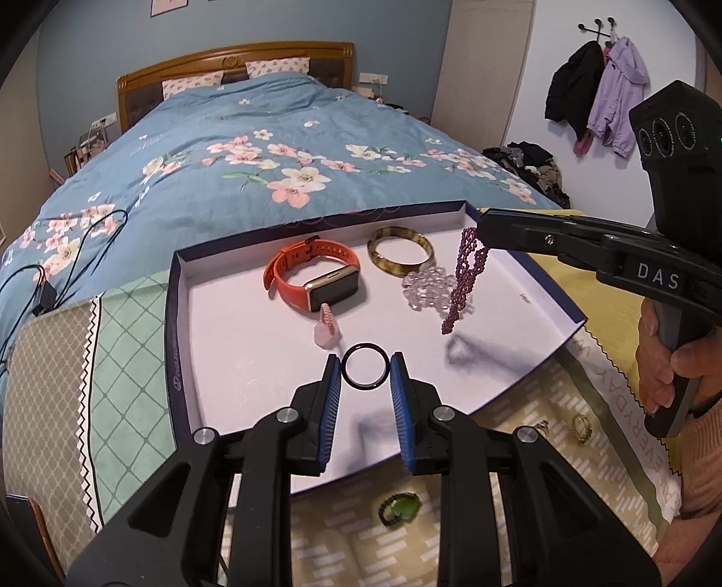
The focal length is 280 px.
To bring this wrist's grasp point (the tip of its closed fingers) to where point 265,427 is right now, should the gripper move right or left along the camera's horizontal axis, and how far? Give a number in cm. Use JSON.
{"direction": "left", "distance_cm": 2.9}

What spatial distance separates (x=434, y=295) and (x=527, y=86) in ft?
6.652

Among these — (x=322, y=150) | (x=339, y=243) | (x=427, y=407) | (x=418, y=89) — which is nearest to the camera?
(x=427, y=407)

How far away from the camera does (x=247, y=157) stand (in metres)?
0.501

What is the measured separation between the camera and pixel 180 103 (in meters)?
1.103

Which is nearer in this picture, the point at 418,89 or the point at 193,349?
the point at 193,349

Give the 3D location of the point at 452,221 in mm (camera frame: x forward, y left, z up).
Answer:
(296, -100, 78)

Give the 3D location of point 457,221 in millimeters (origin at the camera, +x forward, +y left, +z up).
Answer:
(298, -107, 79)

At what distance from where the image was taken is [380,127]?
0.946m

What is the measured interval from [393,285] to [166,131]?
1.124 metres

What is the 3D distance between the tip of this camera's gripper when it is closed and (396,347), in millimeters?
59

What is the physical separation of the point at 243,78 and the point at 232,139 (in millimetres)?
1367

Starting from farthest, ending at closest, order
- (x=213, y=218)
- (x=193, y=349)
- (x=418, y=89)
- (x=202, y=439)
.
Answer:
(x=418, y=89)
(x=213, y=218)
(x=193, y=349)
(x=202, y=439)

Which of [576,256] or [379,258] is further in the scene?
[379,258]

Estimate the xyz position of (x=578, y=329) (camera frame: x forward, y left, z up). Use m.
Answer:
(0.176, -0.175, -0.031)

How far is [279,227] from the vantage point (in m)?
0.217

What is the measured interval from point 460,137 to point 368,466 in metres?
2.479

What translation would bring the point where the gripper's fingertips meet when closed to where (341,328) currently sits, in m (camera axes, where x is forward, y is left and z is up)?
(0.059, 0.015, 0.009)

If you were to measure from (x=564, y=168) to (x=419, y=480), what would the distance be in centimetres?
186.1

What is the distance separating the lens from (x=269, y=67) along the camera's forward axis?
130.6cm

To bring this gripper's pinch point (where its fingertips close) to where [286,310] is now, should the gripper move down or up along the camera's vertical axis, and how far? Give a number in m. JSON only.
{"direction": "up", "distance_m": 0.021}

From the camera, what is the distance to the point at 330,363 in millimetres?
110

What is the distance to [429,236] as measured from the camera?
28.2 centimetres

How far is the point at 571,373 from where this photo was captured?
0.589ft

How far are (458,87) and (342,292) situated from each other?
2.483m

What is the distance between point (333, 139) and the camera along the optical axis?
787mm

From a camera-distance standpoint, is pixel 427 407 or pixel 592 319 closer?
pixel 427 407
